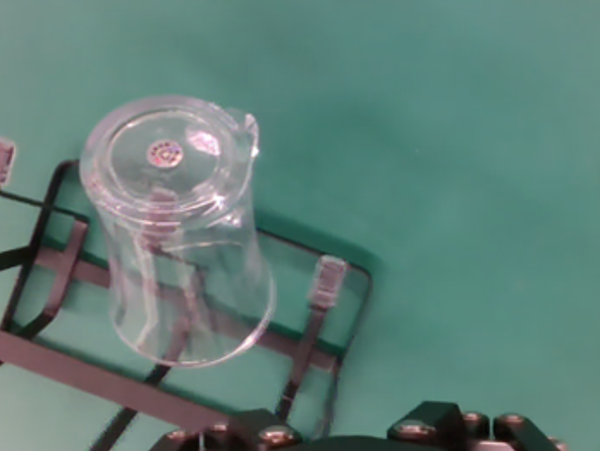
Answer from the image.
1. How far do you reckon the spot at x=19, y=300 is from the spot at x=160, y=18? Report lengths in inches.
7.6 inches
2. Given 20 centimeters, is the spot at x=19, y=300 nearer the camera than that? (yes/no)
no
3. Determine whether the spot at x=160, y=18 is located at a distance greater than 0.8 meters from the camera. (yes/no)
no
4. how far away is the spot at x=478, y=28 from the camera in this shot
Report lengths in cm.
45.3 centimeters
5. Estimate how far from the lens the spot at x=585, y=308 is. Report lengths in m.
0.464 meters
